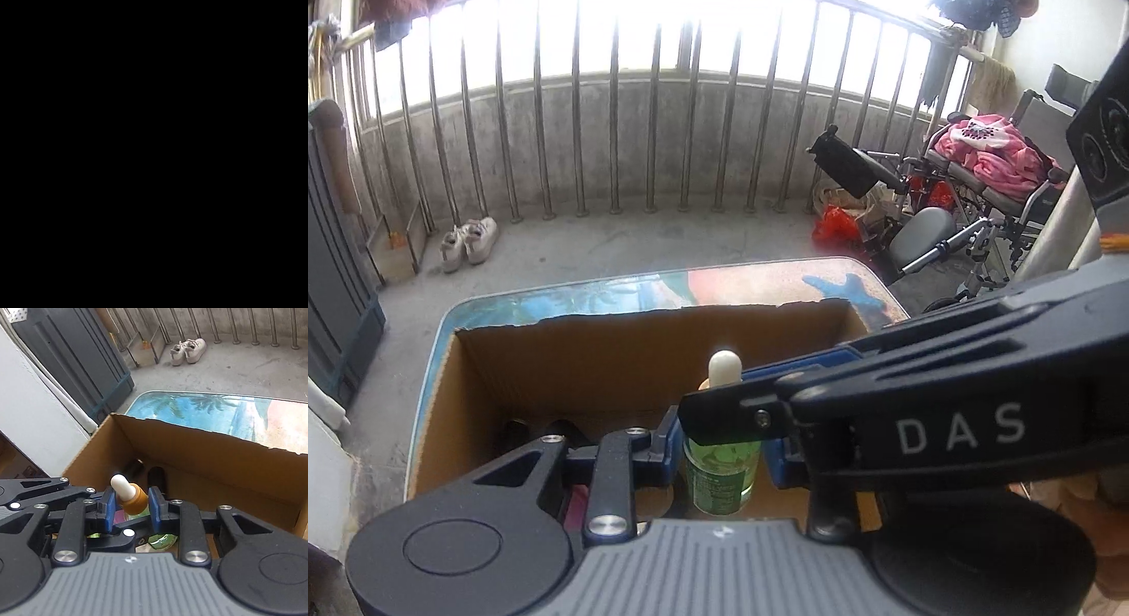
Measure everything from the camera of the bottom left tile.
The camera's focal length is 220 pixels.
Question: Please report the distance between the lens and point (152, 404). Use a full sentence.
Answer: Point (152, 404) lies at roughly 20.5 inches from the camera.

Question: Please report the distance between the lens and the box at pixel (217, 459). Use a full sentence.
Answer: The box at pixel (217, 459) lies at roughly 11.5 inches from the camera.

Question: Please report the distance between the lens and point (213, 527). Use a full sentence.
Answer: Point (213, 527) lies at roughly 3.6 inches from the camera.

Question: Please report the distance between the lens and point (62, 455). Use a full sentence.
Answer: Point (62, 455) lies at roughly 41.2 inches from the camera.

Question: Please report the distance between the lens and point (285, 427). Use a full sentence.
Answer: Point (285, 427) lies at roughly 14.0 inches from the camera.

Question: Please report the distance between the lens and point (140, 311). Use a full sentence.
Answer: Point (140, 311) lies at roughly 61.2 inches from the camera.

